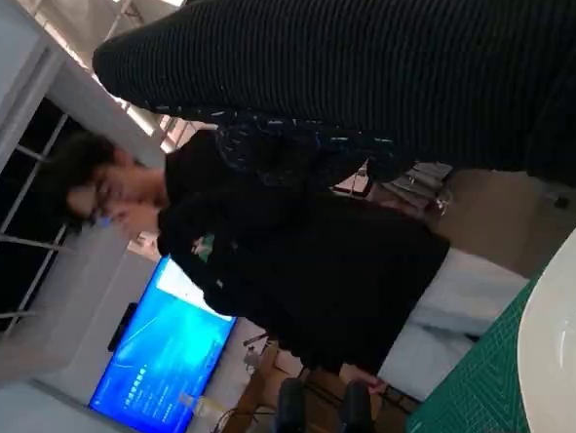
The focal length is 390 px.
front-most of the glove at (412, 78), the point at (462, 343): The glove at (412, 78)
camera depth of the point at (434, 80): 69 millimetres
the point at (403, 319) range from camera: 757 millimetres
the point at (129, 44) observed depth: 89 millimetres
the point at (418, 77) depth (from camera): 69 millimetres
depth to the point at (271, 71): 77 millimetres
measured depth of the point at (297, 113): 80 millimetres
